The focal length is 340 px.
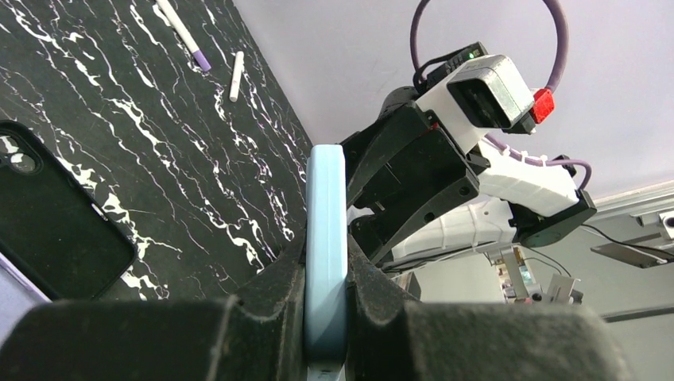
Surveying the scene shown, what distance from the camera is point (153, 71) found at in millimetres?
429

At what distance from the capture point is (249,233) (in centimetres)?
49.1

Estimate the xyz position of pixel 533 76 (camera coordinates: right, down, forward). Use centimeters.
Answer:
(40.3, -23.3, 67.5)

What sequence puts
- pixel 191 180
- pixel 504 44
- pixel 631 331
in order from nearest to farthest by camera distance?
pixel 191 180
pixel 504 44
pixel 631 331

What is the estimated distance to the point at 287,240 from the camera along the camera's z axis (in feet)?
1.883

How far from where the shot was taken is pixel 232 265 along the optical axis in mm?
441

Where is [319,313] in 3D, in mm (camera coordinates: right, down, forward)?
(-3, 31, 88)

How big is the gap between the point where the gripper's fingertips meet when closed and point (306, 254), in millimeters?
47

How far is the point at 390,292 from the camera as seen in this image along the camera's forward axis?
8.0 centimetres

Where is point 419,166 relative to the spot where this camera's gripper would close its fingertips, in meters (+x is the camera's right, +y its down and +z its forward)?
(0.070, -0.039, 0.114)

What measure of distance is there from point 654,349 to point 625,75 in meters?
2.578

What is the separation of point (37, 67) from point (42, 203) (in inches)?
5.15

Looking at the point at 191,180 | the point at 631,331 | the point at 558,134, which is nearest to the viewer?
the point at 191,180

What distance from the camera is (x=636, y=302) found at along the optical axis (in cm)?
236.0

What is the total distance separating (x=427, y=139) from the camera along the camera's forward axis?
249 millimetres

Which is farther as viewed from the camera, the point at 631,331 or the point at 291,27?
the point at 631,331

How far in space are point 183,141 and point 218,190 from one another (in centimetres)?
7.7

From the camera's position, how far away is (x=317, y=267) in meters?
0.095

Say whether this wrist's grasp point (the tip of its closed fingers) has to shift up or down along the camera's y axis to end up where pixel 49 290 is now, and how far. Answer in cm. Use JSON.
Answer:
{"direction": "down", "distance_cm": 5.6}

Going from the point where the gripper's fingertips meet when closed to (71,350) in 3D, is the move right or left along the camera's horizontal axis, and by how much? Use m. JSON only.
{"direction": "left", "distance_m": 0.021}

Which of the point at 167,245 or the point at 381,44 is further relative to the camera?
the point at 381,44

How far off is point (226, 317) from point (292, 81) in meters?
0.787

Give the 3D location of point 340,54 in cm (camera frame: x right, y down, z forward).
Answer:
(2.1, -29.6, 72.6)

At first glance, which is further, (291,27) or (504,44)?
(291,27)

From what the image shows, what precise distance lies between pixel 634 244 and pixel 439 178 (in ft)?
2.322

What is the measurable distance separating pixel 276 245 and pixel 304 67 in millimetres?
417

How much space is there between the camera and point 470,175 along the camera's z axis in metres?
0.255
